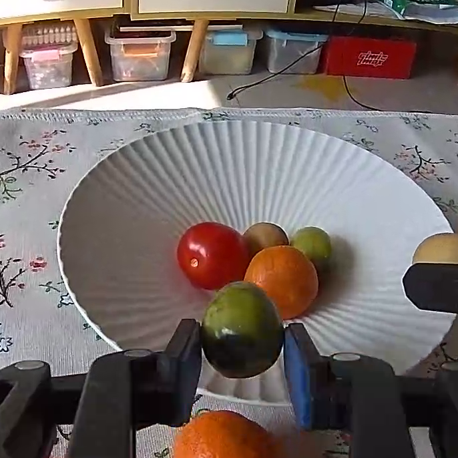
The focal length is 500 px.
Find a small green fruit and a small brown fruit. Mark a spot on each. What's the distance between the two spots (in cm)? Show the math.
Small green fruit: at (312, 244), depth: about 26.2 cm
Small brown fruit: at (265, 236), depth: about 26.9 cm
Difference in the image plane: about 2.5 cm
Depth difference = 26.9 - 26.2 = 0.7 cm
Total distance = sqrt(difference in the image plane^2 + depth difference^2) = sqrt(2.5^2 + 0.7^2) = 2.6 cm
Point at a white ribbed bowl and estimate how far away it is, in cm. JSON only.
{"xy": [150, 190], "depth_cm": 28.9}
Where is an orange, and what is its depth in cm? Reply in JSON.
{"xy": [223, 440], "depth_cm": 16.7}
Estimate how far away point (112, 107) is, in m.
1.098
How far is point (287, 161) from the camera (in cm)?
32.4
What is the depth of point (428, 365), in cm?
24.1
